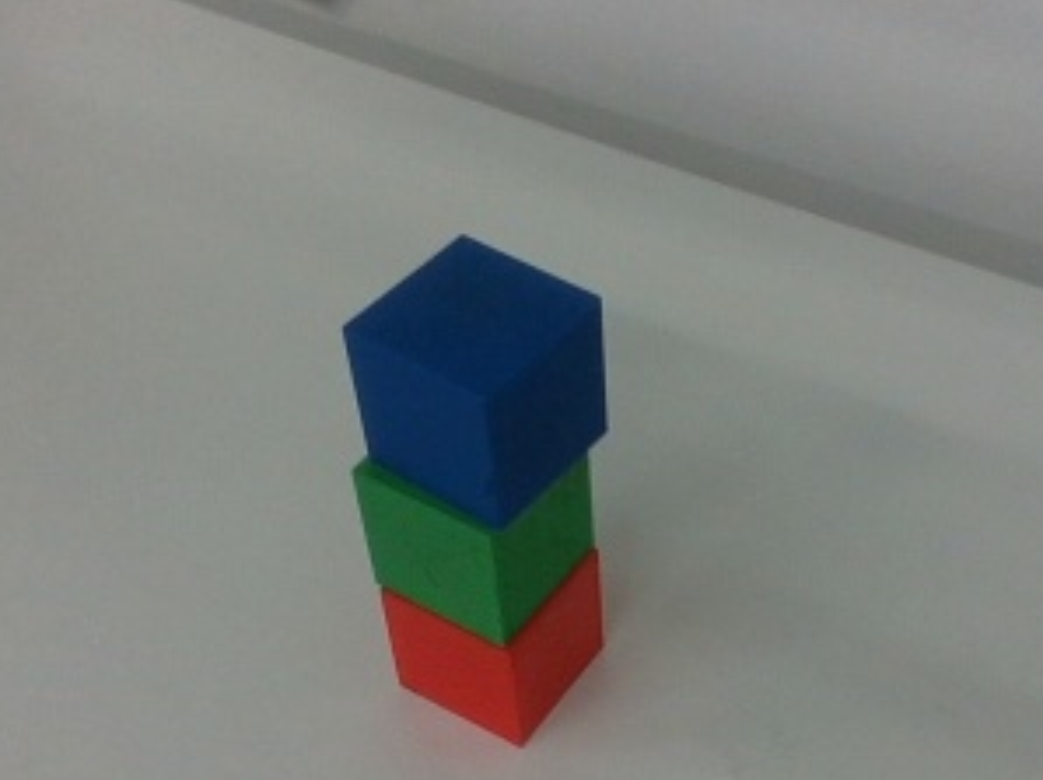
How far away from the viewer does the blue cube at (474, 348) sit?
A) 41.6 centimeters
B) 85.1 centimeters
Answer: A) 41.6 centimeters
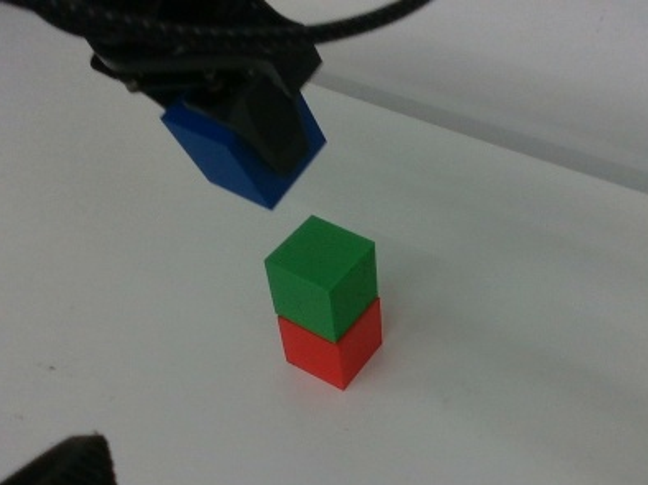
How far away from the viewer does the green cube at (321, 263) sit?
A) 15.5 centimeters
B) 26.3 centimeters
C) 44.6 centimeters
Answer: C) 44.6 centimeters
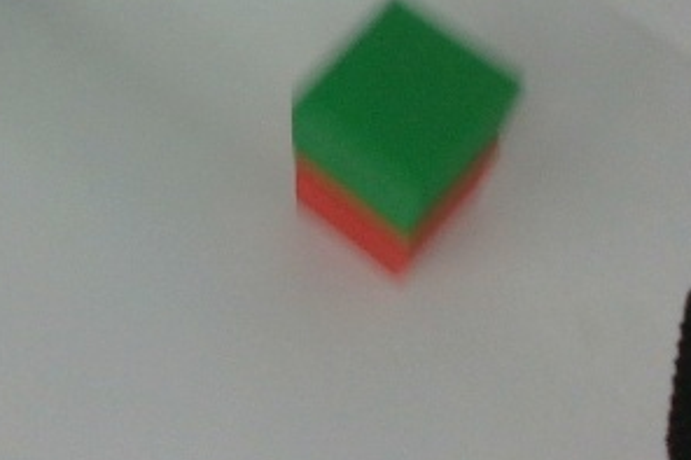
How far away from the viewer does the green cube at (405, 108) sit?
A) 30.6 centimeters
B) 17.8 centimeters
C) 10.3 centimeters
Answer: A) 30.6 centimeters
